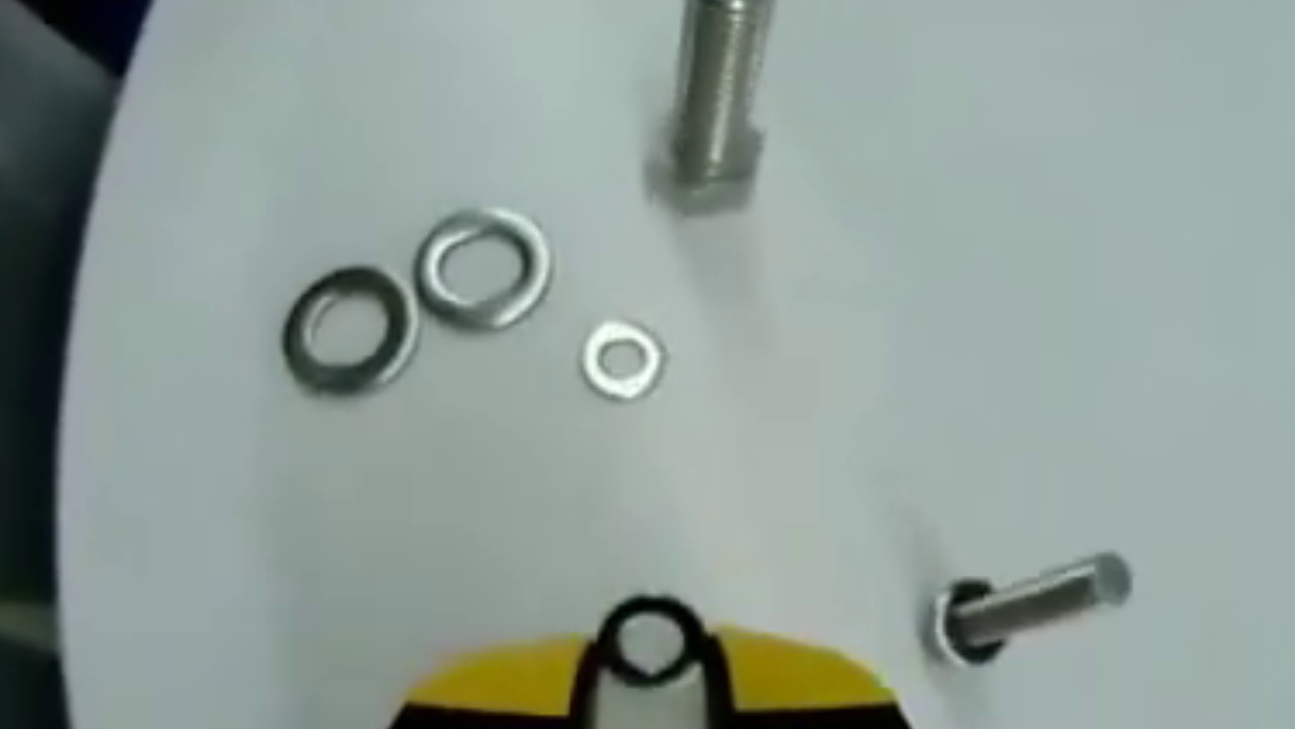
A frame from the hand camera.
Can you estimate how wide the small washer located at (x=502, y=309) actually is?
A: 0.068 m
B: 0.035 m
Answer: B
